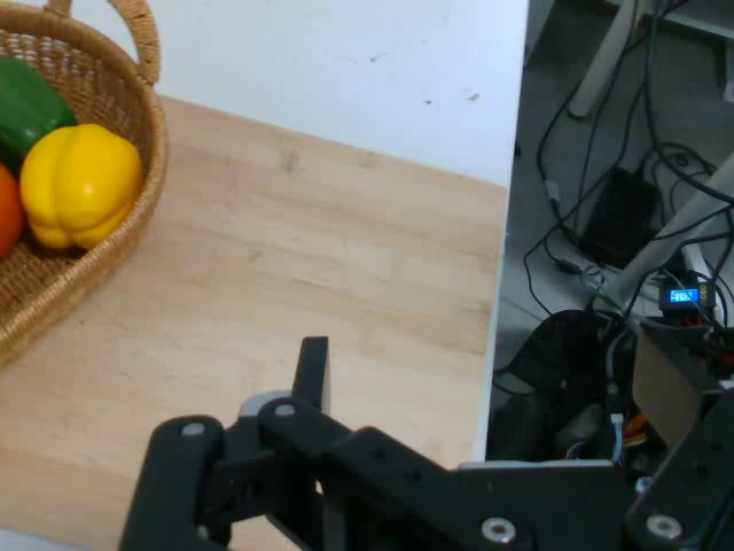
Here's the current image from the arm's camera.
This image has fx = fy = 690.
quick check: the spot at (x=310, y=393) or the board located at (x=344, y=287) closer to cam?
the spot at (x=310, y=393)
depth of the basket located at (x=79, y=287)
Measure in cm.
44.6 cm
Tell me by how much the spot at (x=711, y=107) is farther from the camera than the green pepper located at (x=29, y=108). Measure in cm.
117.3 cm
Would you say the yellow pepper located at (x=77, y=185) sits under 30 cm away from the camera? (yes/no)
no
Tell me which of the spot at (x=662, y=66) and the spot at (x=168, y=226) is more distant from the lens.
the spot at (x=662, y=66)
